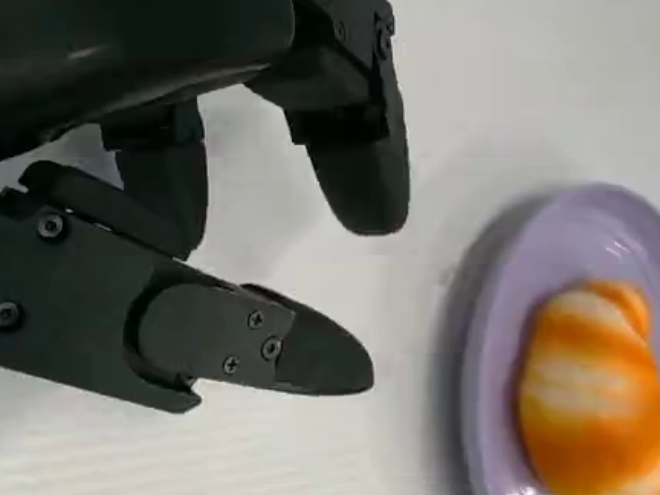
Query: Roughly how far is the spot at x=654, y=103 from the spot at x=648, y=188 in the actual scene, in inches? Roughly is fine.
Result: Approx. 2 inches
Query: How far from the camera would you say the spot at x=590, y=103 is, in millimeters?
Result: Approx. 333 millimeters
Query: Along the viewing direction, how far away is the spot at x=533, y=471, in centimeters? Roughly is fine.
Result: Approx. 27 centimeters
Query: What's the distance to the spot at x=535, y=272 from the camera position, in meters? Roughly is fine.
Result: Approx. 0.29 meters
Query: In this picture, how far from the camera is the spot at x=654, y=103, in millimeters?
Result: Approx. 373 millimeters
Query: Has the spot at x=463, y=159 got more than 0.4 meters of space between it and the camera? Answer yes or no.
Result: No
